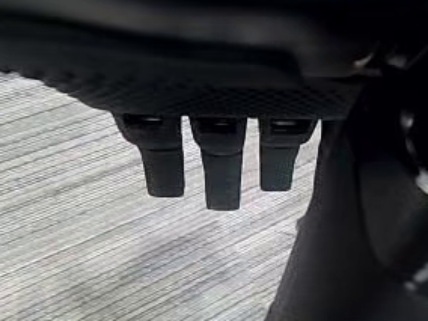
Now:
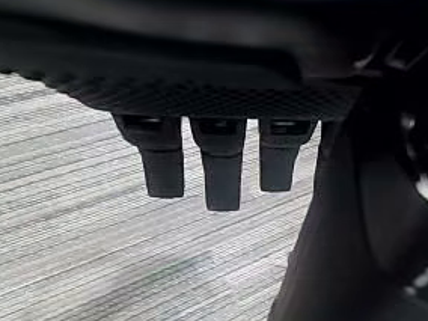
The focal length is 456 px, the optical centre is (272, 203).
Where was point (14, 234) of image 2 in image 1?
[23, 210]
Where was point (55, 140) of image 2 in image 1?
[57, 116]
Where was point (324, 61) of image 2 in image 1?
on the gripper
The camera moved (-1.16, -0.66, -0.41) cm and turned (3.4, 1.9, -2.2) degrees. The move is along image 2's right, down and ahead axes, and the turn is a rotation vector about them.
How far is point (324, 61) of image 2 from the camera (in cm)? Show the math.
Match in image 1: it moves with the camera, so can't triangulate
Depth by eye ≈ 6.1 cm
